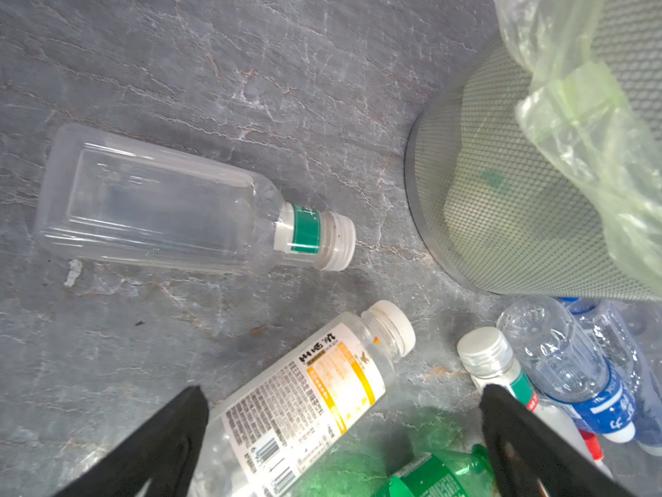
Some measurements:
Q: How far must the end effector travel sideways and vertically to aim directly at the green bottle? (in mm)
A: 77 millimeters right; 133 millimeters down
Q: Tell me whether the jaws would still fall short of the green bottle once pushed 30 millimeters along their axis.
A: yes
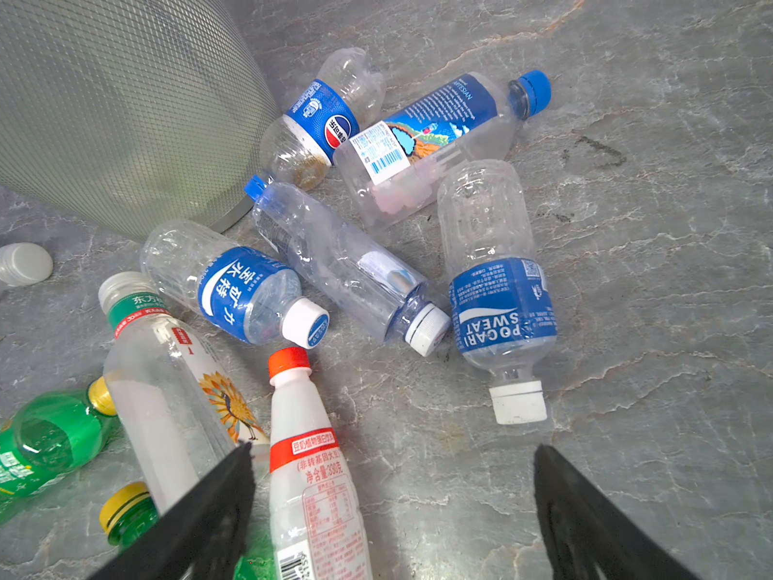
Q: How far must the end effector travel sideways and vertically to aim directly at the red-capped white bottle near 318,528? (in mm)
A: 41 millimeters left; 116 millimeters down
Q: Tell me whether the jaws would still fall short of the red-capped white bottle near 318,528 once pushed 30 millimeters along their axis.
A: yes
